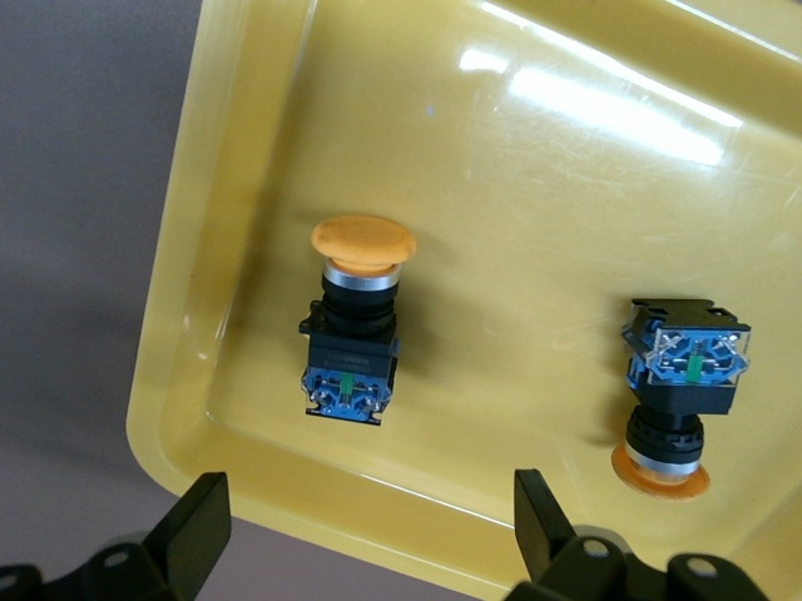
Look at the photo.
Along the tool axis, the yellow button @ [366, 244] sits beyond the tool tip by 1.9 cm.
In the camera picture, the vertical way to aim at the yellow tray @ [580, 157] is up.
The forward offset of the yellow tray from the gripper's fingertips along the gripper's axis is 3.2 cm.
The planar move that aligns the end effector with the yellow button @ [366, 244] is 0.2 cm to the left and 7.9 cm up.
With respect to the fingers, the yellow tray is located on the right.
